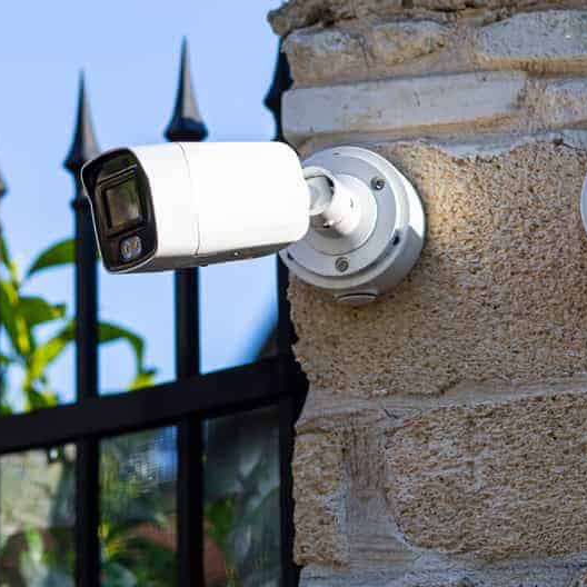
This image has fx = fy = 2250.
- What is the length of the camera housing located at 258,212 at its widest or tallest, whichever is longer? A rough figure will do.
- 0.2 metres.
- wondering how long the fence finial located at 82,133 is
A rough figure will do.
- 0.1 metres.
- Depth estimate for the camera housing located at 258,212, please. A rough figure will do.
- 1.5 metres.
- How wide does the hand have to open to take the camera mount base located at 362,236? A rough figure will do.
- 0.1 metres.
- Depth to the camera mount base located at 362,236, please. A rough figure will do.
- 1.6 metres.
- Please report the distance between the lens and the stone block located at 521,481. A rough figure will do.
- 1.6 metres.
